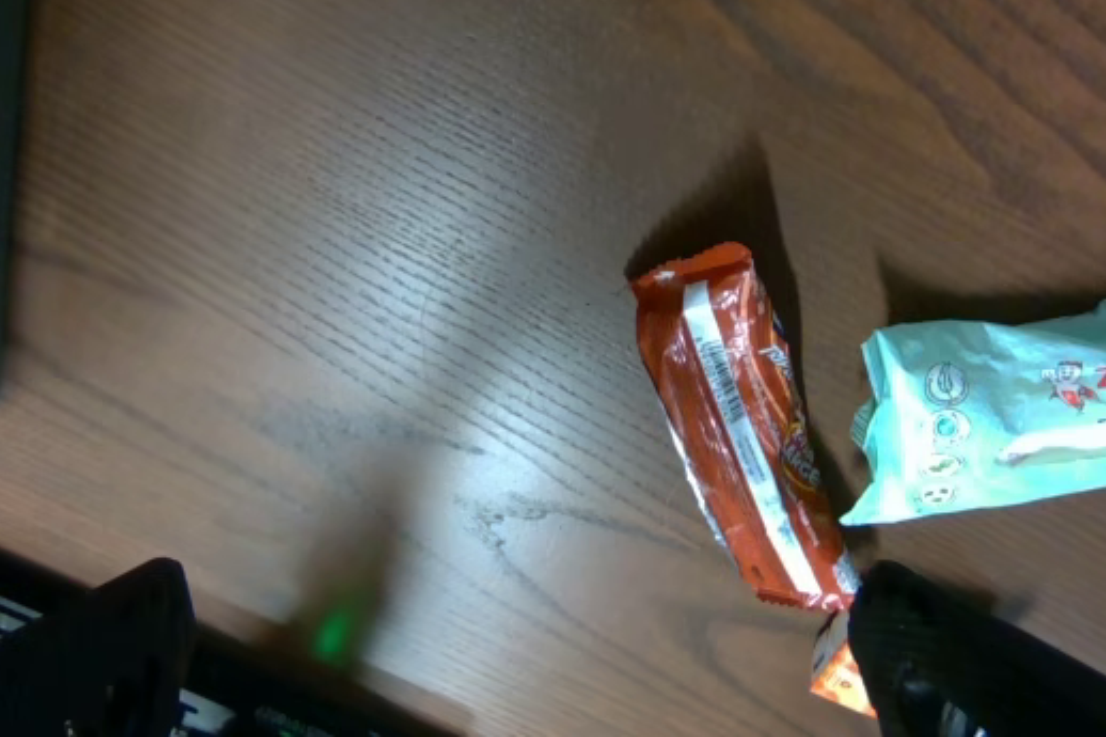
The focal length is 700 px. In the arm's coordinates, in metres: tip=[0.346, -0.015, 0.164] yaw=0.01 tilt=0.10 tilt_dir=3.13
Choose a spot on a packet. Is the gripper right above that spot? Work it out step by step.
Packet: pixel (714, 349)
Going straight down, the gripper lands at: (566, 235)
Gap right in the picture: about 0.053 m
Gap up in the picture: about -0.030 m
Picture right, in the arm's axes = (cos(yaw), sin(yaw)) = (cos(0.01), sin(0.01)) = (1.000, 0.010)
Picture up, in the arm's axes = (-sin(yaw), cos(yaw)) = (-0.010, 1.000)
Move = gap right * picture right + gap up * picture up = 0.053 * (1.000, 0.010) + (-0.030) * (-0.010, 1.000) = (0.053, -0.029) m
Goal = tip + move = (0.346, -0.015) + (0.053, -0.029) = (0.399, -0.044) m
Distance to move = sqrt(0.053^2 + (-0.029)^2) = 0.060 m
Lined up (within 0.02 m)? 0.060 >= 0.02, so no
